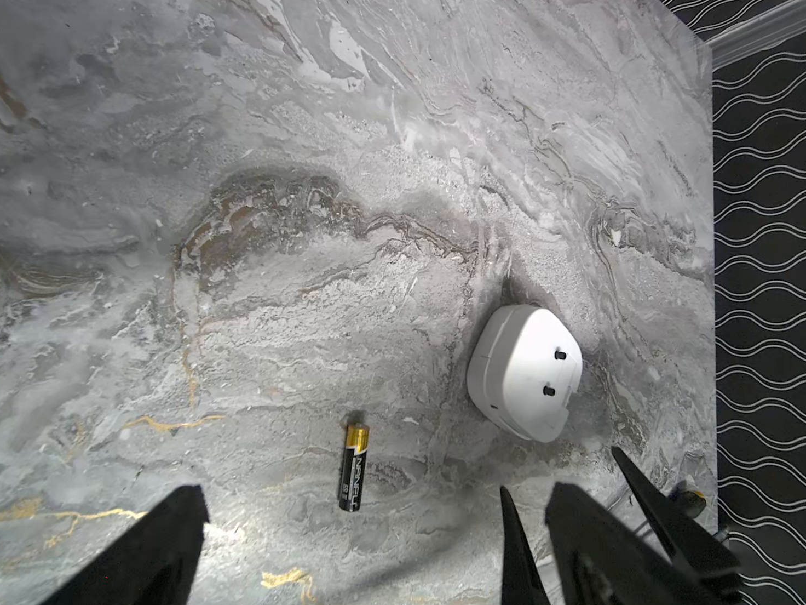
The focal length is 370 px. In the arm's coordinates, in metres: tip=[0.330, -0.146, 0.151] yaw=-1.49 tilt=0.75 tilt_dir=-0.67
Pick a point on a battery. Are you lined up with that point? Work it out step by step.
Battery: at (353, 467)
Spot straight below the gripper: (251, 405)
Gap right in the picture ≈ 0.061 m
Gap up in the picture ≈ -0.041 m
Picture right, in the arm's axes = (cos(yaw), sin(yaw)) = (cos(-1.49), sin(-1.49)) = (0.081, -0.997)
Picture up, in the arm's axes = (-sin(yaw), cos(yaw)) = (0.997, 0.081)
Move = gap right * picture right + gap up * picture up = 0.061 * (0.081, -0.997) + (-0.041) * (0.997, 0.081) = (-0.036, -0.064) m
New position = tip + move = (0.330, -0.146) + (-0.036, -0.064) = (0.294, -0.210) m
Length of the move = sqrt((-0.036)^2 + (-0.064)^2) = 0.073 m
Lined up (within 0.02 m)? 0.073 >= 0.02, so no
